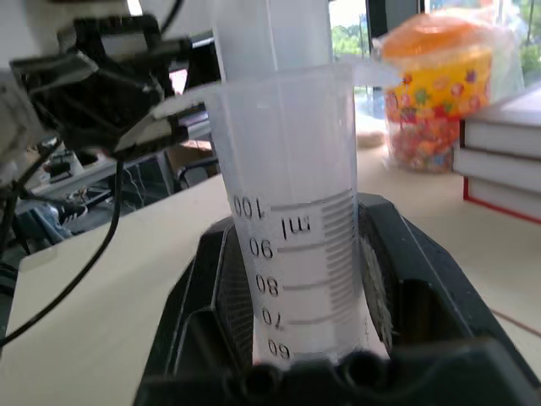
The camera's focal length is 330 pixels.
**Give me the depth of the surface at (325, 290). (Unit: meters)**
Approx. 0.079 meters

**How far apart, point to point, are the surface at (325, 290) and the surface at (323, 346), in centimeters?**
Approx. 1.7 centimeters

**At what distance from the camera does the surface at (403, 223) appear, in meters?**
Approx. 0.071 meters

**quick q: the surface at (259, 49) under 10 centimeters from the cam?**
Yep

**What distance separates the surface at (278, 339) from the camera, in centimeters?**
Approx. 8.7 centimeters

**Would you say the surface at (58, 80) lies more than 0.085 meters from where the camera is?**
Yep

